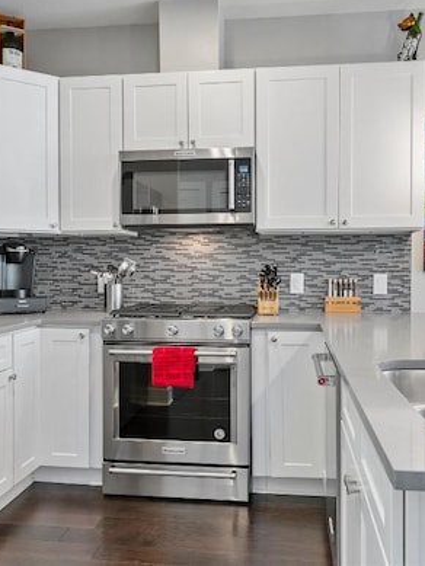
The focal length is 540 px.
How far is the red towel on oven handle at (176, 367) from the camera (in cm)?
271.3
